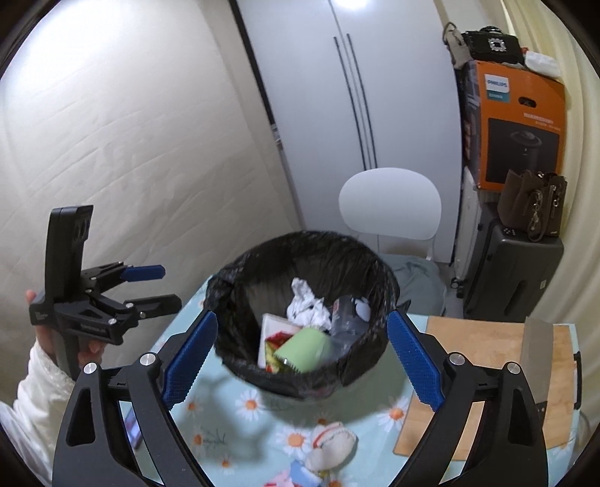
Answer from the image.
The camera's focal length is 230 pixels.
How much larger is the depth of point <227, 114> than that of point <193, 111>? Roughly is fine. Answer in a sentence.
Answer:
The difference in camera distance, point <227, 114> minus point <193, 111>, is 12 centimeters.
How far is point <193, 111> to point <152, 360>? Roughly is fine. Answer in a sentence.
Answer:
The vector from point <193, 111> to point <152, 360> has a length of 79 centimeters.
Checking: how far is point <299, 360> from point <227, 114>? Roughly is fine. Answer in a sentence.
Answer:
Measured in 3D, the distance from point <299, 360> to point <227, 114> is 83 centimeters.
From this vantage point, how far off is point <152, 360>? Roughly is fine. Answer in a sentence.
Answer:
From the lens, point <152, 360> is about 7 centimeters away.
